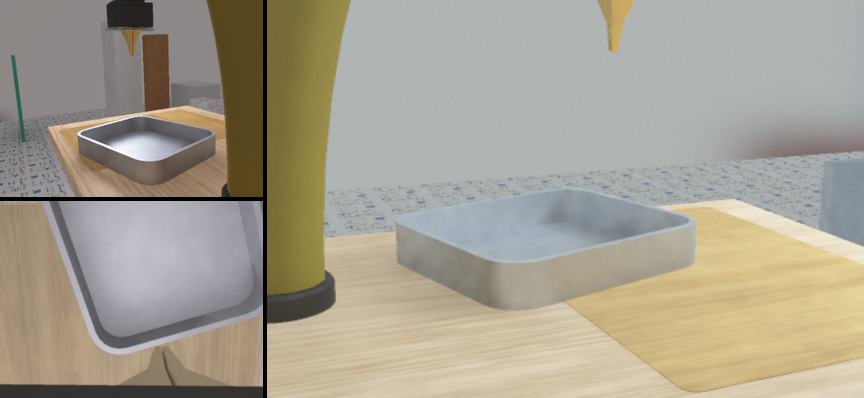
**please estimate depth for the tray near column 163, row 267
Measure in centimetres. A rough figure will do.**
31 centimeters

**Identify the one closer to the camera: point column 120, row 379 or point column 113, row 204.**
point column 113, row 204

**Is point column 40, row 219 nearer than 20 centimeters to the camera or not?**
no

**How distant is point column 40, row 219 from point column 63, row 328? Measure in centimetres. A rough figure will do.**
13 centimeters

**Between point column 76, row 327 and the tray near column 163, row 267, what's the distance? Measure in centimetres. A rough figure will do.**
13 centimeters

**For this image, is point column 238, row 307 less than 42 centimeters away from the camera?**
yes

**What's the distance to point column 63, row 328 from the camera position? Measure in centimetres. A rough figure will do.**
34 centimeters

